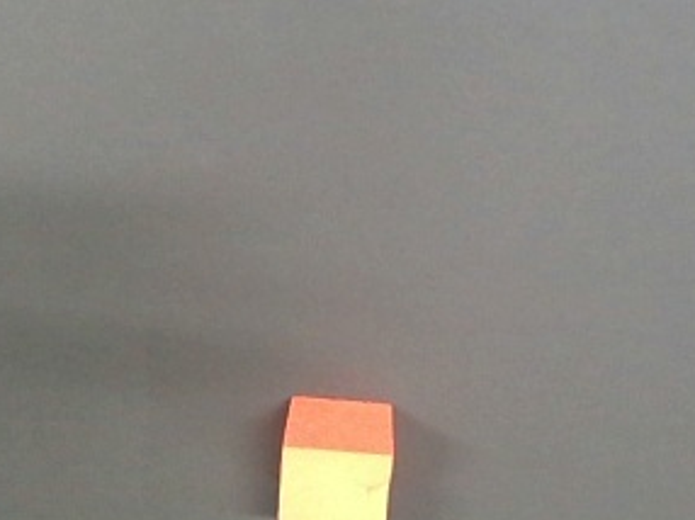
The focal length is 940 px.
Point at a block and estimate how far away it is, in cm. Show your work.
Location: (336, 445)
Edge pixels: (283, 470), (389, 477)
Apparent span = sqrt((389 - 283)^2 + (477 - 470)^2) = 106 px
Actual span: about 5.8 cm
Distance from the camera = focal length * actual span / apparent span = 940 * 5.8 / 106 = 51.4 cm
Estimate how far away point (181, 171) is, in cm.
52.2
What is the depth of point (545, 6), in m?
0.486
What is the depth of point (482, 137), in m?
0.509
